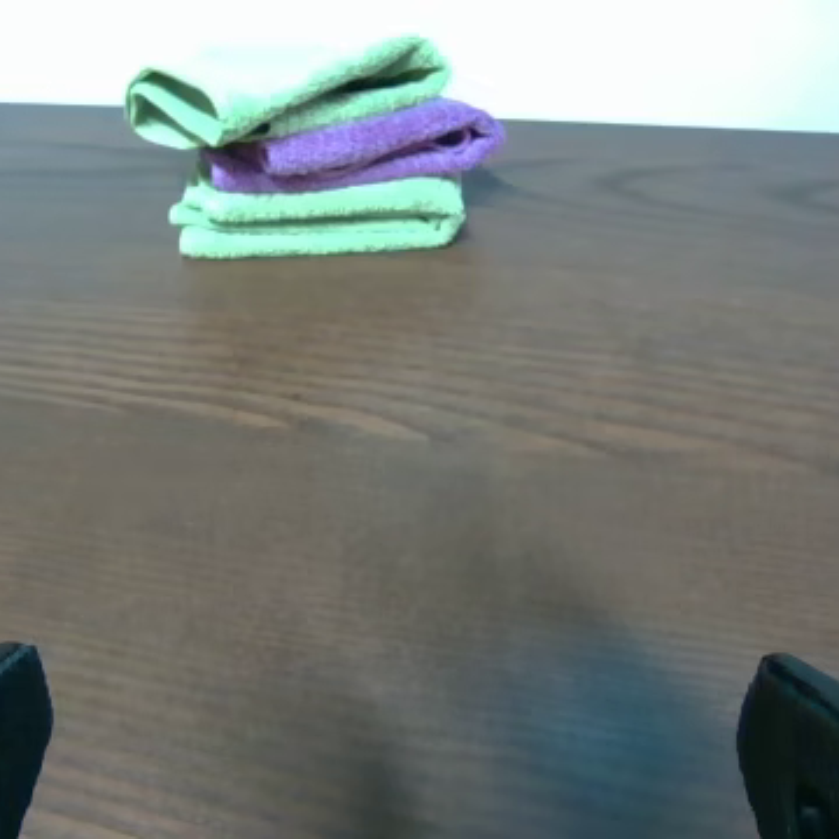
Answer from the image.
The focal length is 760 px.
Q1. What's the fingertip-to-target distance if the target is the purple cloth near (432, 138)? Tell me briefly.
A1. Measured at the fingertips, my distance to the purple cloth near (432, 138) is 14.5 inches.

